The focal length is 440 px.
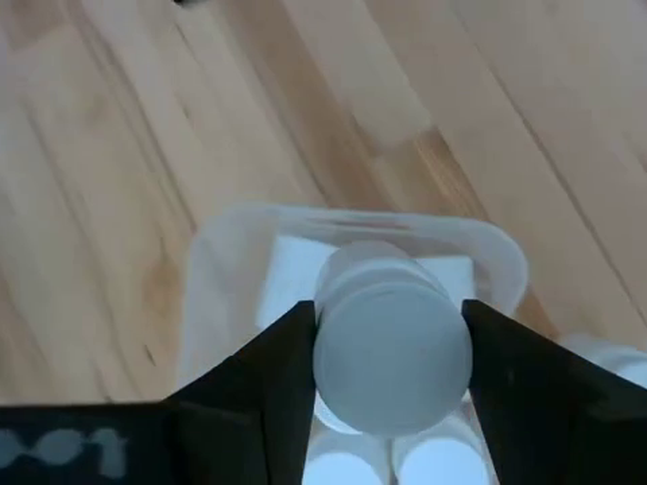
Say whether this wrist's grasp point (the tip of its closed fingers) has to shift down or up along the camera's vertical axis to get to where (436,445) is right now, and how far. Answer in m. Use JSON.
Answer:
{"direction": "down", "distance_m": 0.061}

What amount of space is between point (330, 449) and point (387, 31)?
0.234 metres

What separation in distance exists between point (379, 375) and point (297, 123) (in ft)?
0.675

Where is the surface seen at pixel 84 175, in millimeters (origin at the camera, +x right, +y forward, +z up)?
(-155, 294, 43)

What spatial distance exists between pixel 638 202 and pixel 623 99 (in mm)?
60

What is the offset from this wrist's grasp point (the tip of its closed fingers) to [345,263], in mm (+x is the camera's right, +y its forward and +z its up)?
(-11, 20, 14)

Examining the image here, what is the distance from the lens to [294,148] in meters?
0.269

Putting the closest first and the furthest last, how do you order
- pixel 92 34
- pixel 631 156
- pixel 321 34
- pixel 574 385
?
pixel 574 385
pixel 631 156
pixel 321 34
pixel 92 34

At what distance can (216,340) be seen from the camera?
268 mm

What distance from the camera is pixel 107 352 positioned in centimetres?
28.1

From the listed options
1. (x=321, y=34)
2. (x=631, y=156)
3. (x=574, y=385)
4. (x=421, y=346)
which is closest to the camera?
(x=574, y=385)

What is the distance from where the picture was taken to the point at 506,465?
0.079 metres

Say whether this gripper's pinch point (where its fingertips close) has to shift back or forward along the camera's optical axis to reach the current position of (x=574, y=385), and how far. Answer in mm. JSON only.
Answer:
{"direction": "back", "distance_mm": 48}

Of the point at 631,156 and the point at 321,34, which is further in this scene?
the point at 321,34

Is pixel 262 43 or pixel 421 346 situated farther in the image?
pixel 262 43

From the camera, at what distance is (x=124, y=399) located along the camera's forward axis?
276 millimetres

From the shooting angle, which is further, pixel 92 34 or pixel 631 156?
pixel 92 34

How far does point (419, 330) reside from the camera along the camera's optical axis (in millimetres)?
93

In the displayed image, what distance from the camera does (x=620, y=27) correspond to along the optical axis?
23.9cm

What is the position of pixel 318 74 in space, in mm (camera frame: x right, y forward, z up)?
(-3, 270, 103)

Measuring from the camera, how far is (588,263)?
0.761 ft

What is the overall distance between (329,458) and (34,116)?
290mm

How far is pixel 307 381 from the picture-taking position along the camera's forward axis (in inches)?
3.47

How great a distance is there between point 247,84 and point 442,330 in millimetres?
232

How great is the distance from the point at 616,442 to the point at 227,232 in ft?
0.800

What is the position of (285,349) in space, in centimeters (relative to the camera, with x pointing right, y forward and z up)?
(-0.7, 7.8, -1.9)

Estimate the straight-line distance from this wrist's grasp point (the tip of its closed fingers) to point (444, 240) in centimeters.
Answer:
15.1
